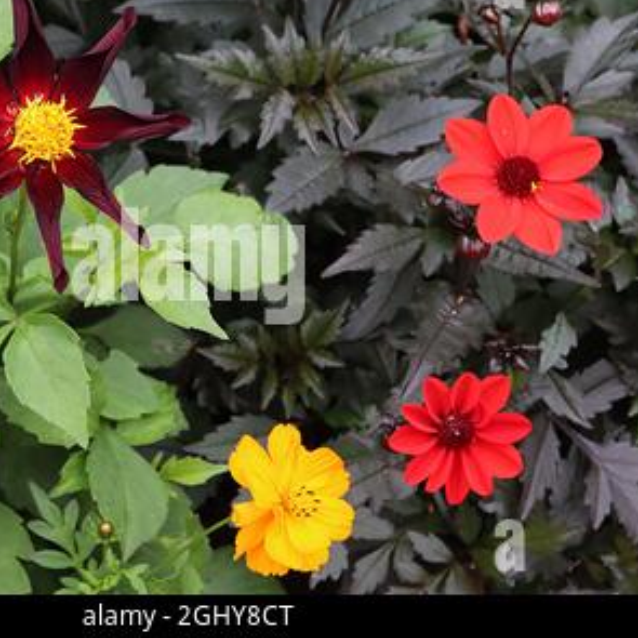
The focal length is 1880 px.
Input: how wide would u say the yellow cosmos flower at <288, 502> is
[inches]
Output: Just about 1.9 inches.
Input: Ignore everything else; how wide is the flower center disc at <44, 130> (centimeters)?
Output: About 2.4 centimeters across.
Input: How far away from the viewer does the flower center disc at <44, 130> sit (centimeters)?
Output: It's 59.7 centimeters away.
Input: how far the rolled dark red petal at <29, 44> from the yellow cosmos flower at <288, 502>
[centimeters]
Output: Looks like 17.4 centimeters.
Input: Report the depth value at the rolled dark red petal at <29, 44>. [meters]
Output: Its depth is about 0.600 meters.
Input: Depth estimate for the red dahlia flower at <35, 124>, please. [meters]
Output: I'd estimate 0.597 meters.
